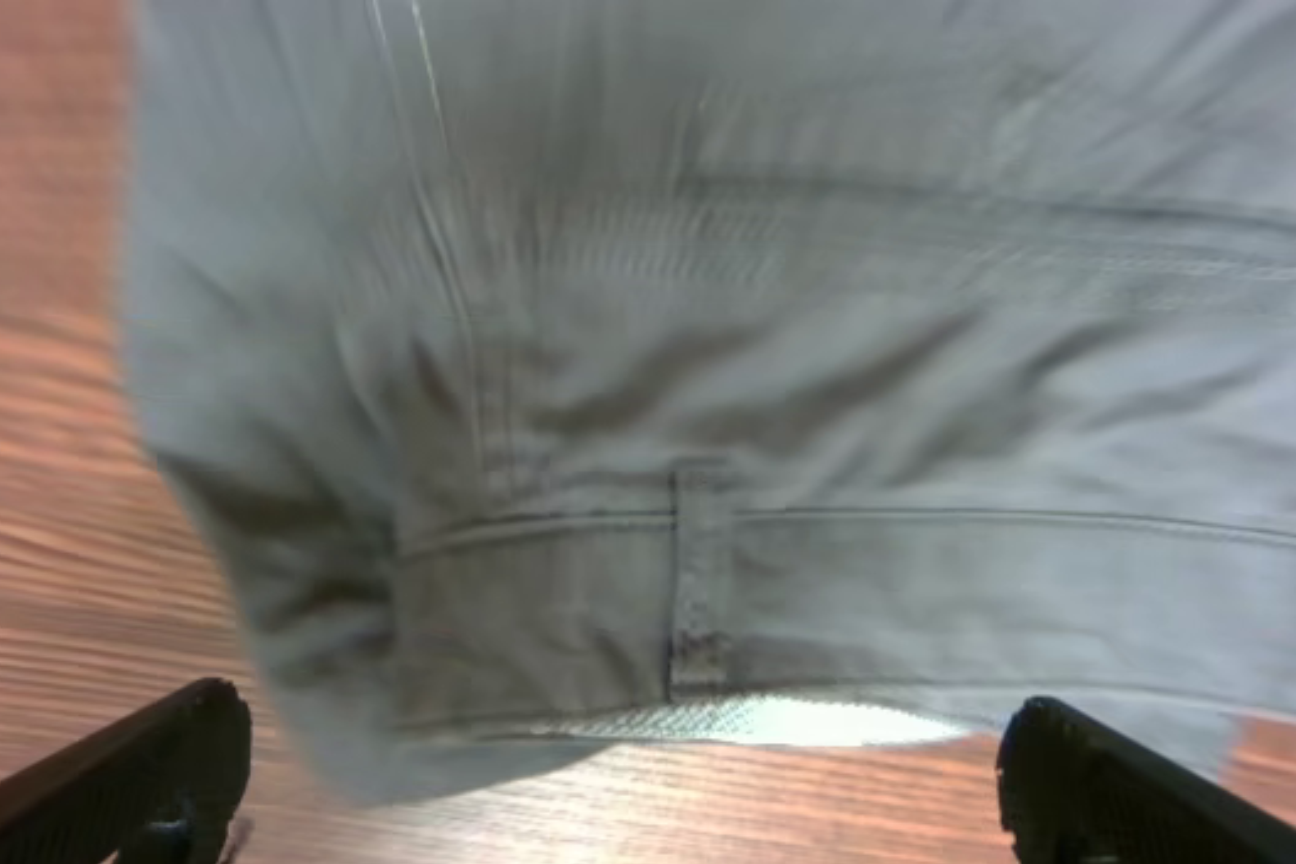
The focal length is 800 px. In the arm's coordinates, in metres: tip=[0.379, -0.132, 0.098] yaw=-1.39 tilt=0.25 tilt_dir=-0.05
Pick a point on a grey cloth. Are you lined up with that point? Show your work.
Grey cloth: pixel (752, 352)
Spot straight below the gripper: (604, 493)
Gap right in the picture ≈ 0.036 m
Gap up in the picture ≈ 0.035 m
Picture right, in the arm's axes = (cos(yaw), sin(yaw)) = (cos(-1.39), sin(-1.39)) = (0.180, -0.984)
Picture up, in the arm's axes = (-sin(yaw), cos(yaw)) = (0.984, 0.180)
Move = gap right × picture right + gap up × picture up = 0.036 × (0.180, -0.984) + 0.035 × (0.984, 0.180) = (0.041, -0.029) m
New position = tip + move = (0.379, -0.132) + (0.041, -0.029) = (0.420, -0.161) m
Distance to move = √(0.041² + (-0.029)²) = 0.050 m
Lined up (within 0.02 m)? 0.050 ≥ 0.02, so no
